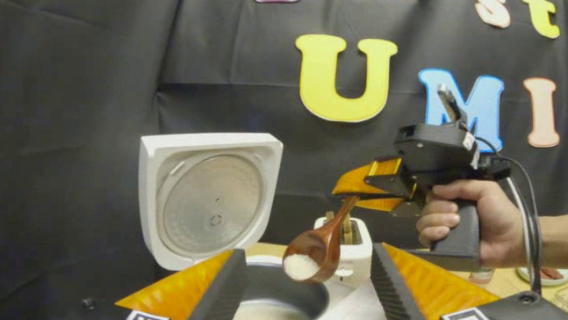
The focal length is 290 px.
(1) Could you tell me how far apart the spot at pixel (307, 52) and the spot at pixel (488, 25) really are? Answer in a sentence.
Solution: The vector from the spot at pixel (307, 52) to the spot at pixel (488, 25) has a length of 763mm.
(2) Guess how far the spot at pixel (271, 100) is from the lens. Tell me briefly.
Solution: The spot at pixel (271, 100) sits 919mm from the camera.
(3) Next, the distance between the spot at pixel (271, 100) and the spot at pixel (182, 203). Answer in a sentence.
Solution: The spot at pixel (271, 100) and the spot at pixel (182, 203) are 620mm apart.
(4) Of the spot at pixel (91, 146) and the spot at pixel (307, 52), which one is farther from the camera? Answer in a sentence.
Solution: Between the spot at pixel (307, 52) and the spot at pixel (91, 146), the one lying at greater depth is the spot at pixel (307, 52).
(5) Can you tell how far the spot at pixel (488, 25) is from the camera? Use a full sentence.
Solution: The distance from the camera to the spot at pixel (488, 25) comes out to 765mm.
